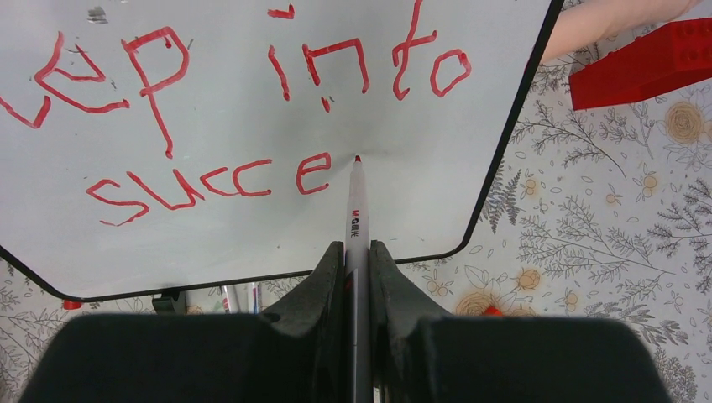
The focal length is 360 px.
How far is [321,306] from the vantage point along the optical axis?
0.08 metres

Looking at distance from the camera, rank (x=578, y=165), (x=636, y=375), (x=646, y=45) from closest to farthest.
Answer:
(x=636, y=375) < (x=646, y=45) < (x=578, y=165)

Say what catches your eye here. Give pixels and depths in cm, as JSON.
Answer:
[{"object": "red marker", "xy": [356, 201], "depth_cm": 16.3}, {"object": "red block", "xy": [646, 67], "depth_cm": 24.9}, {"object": "whiteboard", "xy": [420, 193], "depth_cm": 22.8}]

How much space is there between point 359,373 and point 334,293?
0.02 m

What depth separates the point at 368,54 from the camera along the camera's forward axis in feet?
0.51

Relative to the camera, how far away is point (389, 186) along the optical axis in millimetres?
219

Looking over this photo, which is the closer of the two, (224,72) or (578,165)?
(224,72)

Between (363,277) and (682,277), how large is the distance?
0.37 meters

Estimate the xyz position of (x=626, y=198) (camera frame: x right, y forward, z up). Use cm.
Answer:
(24.4, 32.8, 0.6)

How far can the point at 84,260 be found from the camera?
22.3cm

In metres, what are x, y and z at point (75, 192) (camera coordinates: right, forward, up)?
(-0.145, 0.183, 0.007)

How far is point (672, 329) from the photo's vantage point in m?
0.33

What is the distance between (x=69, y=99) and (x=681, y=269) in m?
0.47

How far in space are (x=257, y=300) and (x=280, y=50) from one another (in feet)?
0.66

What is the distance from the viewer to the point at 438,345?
0.04 meters

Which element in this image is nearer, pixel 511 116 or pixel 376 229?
pixel 511 116

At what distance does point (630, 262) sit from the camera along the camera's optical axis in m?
0.33

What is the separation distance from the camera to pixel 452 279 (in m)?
0.31
